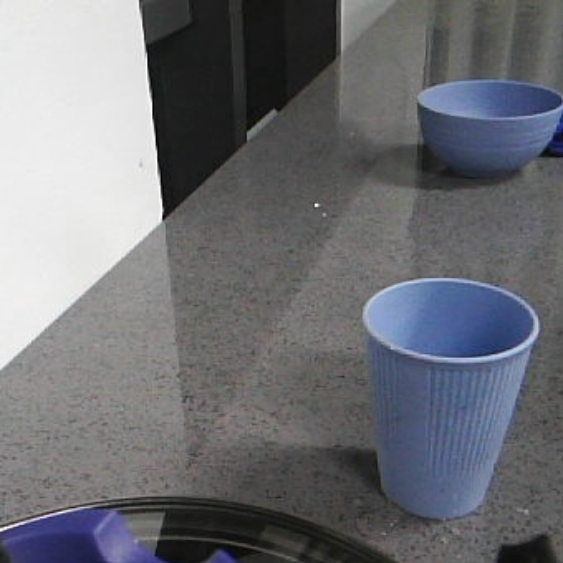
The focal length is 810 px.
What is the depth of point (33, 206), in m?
0.579
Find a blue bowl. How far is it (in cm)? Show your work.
Location: (486, 128)
Opposite edges: (421, 128), (555, 128)
Apparent size = 555 − 421 = 134 px
Real size ≈ 13.1 cm
Depth = focal length × real size / apparent size = 810 × 13.1 / 134 = 79.2 cm
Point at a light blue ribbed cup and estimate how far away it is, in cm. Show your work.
Location: (452, 340)
Opposite edges: (393, 500), (464, 281)
Apparent size = √((464 − 393)² + (500 − 281)²) = 230 px
Real size ≈ 12.2 cm
Depth = focal length × real size / apparent size = 810 × 12.2 / 230 = 43.0 cm
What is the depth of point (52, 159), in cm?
59.7
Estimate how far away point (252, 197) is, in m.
0.840
